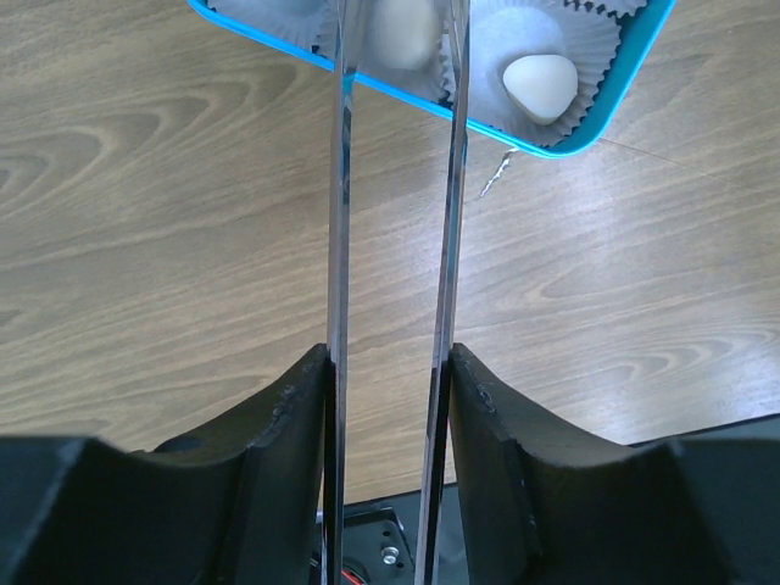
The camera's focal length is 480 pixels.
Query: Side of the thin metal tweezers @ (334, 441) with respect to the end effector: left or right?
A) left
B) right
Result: A
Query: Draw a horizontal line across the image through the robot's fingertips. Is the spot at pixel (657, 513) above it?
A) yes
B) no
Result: B
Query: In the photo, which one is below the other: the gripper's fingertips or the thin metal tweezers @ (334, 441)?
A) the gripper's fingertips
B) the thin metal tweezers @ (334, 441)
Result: B
